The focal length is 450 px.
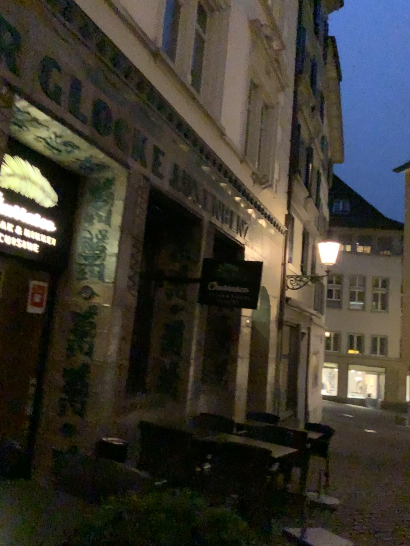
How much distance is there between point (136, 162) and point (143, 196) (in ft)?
1.16

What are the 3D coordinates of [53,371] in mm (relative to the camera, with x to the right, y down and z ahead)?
(-1406, 971, 4203)

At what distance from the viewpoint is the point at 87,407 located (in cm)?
416

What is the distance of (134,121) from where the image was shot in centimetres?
454

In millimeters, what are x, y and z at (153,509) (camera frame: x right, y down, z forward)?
(-150, 725, 1345)

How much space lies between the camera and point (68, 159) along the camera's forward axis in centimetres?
393

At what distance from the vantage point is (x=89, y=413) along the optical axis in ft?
13.7

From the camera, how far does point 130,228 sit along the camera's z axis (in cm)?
443

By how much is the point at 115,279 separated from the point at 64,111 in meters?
1.52

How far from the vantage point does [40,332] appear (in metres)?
4.36

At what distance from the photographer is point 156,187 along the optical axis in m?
4.88

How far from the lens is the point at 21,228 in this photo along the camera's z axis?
3791 mm

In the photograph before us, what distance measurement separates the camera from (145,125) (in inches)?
185

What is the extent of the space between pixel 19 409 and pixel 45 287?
4.00 feet

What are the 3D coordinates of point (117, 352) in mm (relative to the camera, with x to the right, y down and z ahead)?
(-808, 791, 4203)
